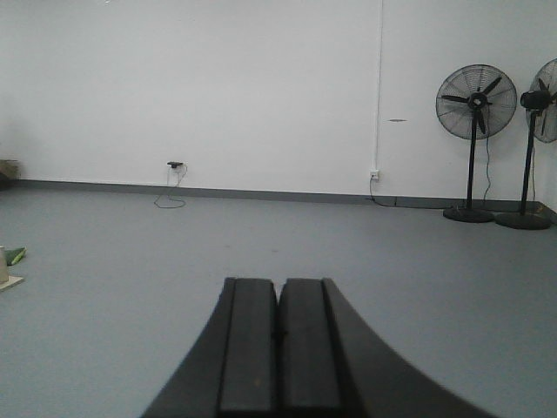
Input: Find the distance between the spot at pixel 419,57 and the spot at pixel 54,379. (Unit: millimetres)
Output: 3554
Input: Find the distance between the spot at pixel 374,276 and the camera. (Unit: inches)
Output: 99.4
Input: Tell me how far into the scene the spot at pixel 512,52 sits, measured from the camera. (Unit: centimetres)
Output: 362.0
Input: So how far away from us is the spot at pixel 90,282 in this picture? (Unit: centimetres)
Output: 251.2
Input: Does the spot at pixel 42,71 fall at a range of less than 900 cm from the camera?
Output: yes
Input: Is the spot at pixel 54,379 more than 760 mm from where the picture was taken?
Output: yes
